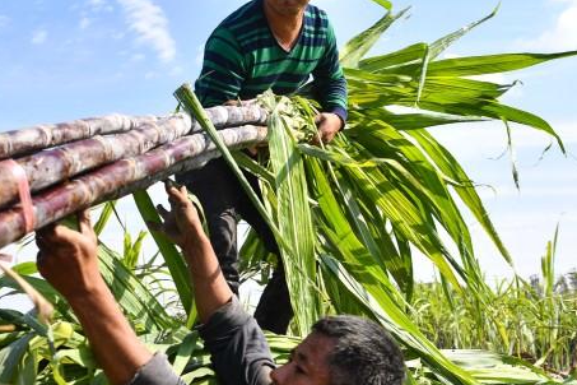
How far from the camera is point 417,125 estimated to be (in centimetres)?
319

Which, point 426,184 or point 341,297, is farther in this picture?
point 426,184

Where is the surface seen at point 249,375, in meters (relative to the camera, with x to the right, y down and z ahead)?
(-0.10, 0.46, 1.98)

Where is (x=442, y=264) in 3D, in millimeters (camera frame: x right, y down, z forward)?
(567, 270, 3048)

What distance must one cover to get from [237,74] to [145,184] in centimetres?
118

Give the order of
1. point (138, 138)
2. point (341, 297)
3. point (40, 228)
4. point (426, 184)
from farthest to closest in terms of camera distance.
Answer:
point (426, 184)
point (341, 297)
point (138, 138)
point (40, 228)

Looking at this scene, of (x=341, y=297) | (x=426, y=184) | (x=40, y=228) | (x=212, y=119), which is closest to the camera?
(x=40, y=228)

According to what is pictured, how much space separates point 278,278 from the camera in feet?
10.1

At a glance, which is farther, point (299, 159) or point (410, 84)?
point (410, 84)

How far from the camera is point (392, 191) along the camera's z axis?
3.07m

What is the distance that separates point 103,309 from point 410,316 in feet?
4.92

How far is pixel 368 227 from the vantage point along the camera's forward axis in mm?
3001

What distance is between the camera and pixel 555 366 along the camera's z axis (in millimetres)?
6653

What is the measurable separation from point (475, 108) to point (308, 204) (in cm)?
111

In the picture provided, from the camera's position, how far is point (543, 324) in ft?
17.2

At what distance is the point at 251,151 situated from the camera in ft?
8.25

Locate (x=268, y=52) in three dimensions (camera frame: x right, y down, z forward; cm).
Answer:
(-8, -49, 287)

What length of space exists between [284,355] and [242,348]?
39cm

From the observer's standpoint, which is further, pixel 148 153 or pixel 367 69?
pixel 367 69

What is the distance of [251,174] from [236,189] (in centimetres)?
7

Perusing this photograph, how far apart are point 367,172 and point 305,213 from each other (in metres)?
0.71

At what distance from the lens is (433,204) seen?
3062mm

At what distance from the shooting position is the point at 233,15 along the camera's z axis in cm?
290
